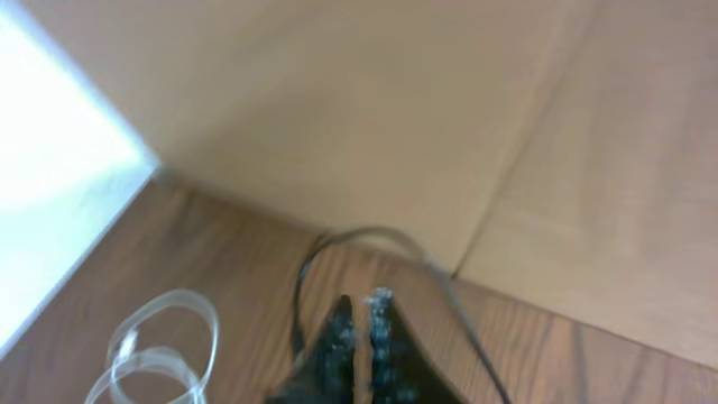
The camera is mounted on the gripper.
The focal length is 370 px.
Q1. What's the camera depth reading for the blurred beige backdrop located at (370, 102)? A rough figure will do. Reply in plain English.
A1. Its depth is about 223 mm.

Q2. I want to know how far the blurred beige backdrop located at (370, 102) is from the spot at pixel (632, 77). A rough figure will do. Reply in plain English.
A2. It comes to 129 mm.

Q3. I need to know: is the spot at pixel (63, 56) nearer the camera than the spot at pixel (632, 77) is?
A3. No.

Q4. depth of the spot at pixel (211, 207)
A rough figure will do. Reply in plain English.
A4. Around 475 mm.

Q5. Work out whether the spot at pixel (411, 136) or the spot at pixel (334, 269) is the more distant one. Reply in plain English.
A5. That's the spot at pixel (334, 269).

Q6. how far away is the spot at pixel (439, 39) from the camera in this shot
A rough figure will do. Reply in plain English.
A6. It's about 169 mm away.

